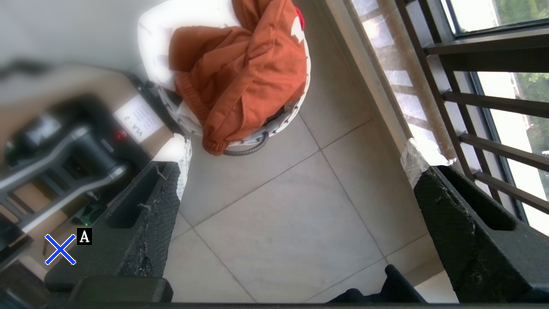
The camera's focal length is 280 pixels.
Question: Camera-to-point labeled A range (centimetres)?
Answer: 81.7

